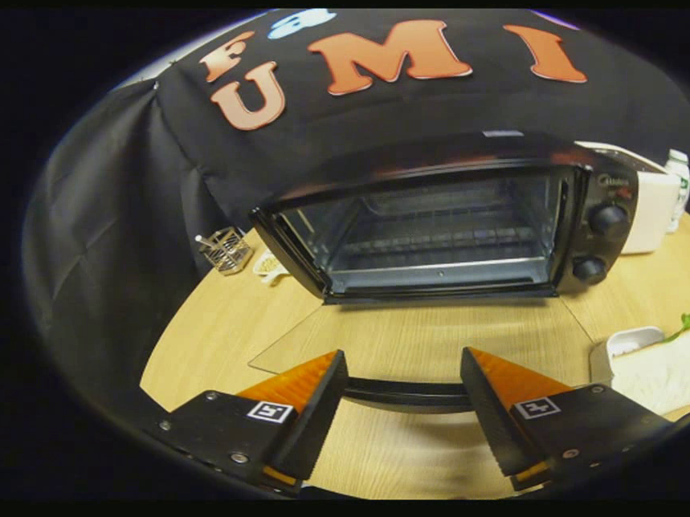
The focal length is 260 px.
which is nearer, the surface at x=206, y=396 or the round wooden table at x=227, y=335
Options: the round wooden table at x=227, y=335 | the surface at x=206, y=396
Answer: the surface at x=206, y=396
Estimate depth: the surface at x=509, y=273.
Options: 48 centimetres | 26 centimetres | 14 centimetres
Answer: 26 centimetres
Is the surface at x=381, y=299 or the surface at x=557, y=371 the nearer one?
Options: the surface at x=381, y=299 | the surface at x=557, y=371
Answer: the surface at x=557, y=371
is the camera less than 7.5 centimetres away from the surface at x=303, y=372
Options: Yes | No
Answer: No
Of the two, the surface at x=517, y=290 and the surface at x=377, y=315, which one is farther back?
Options: the surface at x=517, y=290 | the surface at x=377, y=315
Answer: the surface at x=377, y=315
what is distance between the round wooden table at x=227, y=335 and the surface at x=206, y=396
Options: 93 centimetres | 43 centimetres | 20 centimetres | 9 centimetres
Answer: 43 centimetres
